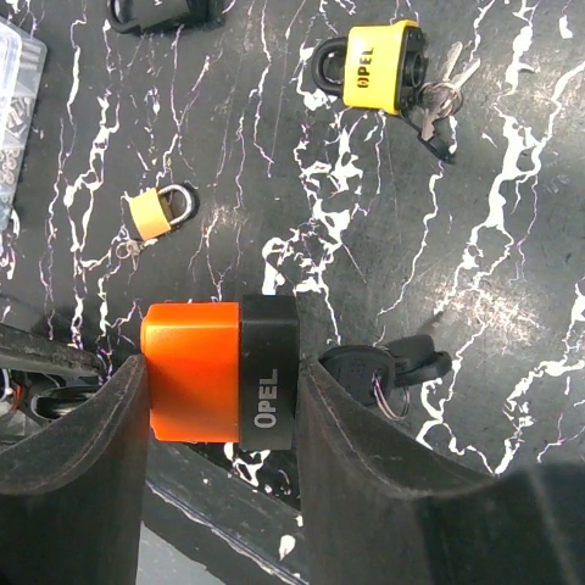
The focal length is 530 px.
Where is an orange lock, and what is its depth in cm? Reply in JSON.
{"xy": [218, 346], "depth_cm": 13.9}
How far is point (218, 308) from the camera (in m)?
0.143
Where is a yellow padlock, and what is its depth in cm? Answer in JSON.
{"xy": [150, 206], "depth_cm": 42.9}
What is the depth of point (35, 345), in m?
0.162
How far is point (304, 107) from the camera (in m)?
0.357
